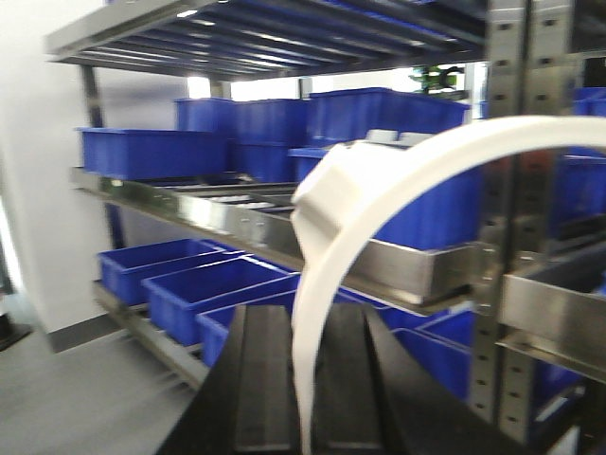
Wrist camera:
Query: Report the depth value at point (194, 105). Reply in plain English.
Result: The distance from the camera to point (194, 105) comes out to 214 cm.
Query: Report the depth value at point (235, 154). Reply in plain English.
Result: The distance from the camera to point (235, 154) comes out to 200 cm.
Query: Report the depth value at point (507, 59). Reply in plain English.
Result: The distance from the camera to point (507, 59) comes out to 73 cm.
Query: Report the depth value at point (176, 85). Reply in plain English.
Result: The distance from the camera to point (176, 85) comes out to 247 cm.
Query: Report the depth value at point (248, 186). Reply in plain English.
Result: The distance from the camera to point (248, 186) comes out to 166 cm.
Query: Report the depth value at point (552, 318). Reply in plain English.
Result: The distance from the camera to point (552, 318) comes out to 64 cm.
Query: What depth does the camera see point (59, 376) at? Reply in plain English.
Result: Looking through the camera, point (59, 376) is about 211 cm away.
Query: Please estimate how far point (552, 318) lies from point (176, 85). Reply in plain English.
Result: As the crow flies, point (552, 318) to point (176, 85) is 223 cm.
